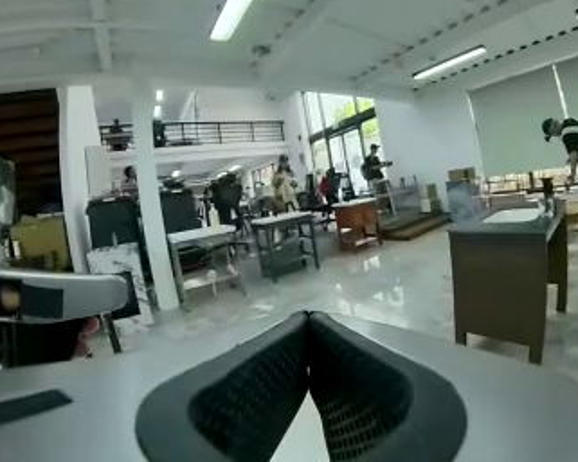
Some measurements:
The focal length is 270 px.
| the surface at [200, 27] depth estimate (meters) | 2.3 |
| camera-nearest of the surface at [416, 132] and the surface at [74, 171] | surface at [74, 171] |
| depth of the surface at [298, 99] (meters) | 5.0 |
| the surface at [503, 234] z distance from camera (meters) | 1.0 |
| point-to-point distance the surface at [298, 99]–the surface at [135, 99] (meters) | 3.3 |
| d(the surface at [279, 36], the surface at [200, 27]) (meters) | 0.9 |
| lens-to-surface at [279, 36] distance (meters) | 2.6 |
